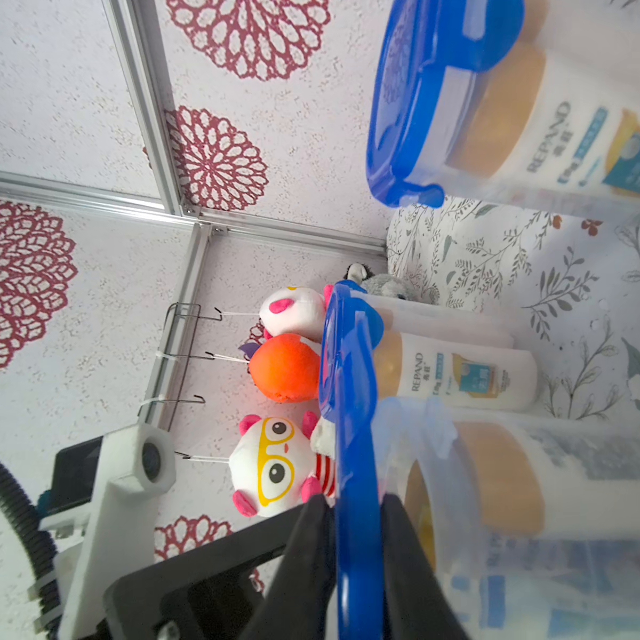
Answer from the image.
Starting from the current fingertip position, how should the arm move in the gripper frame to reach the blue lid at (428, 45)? 0.021 meters right, 0.107 meters up, 0.066 meters forward
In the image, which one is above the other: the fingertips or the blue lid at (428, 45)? the blue lid at (428, 45)
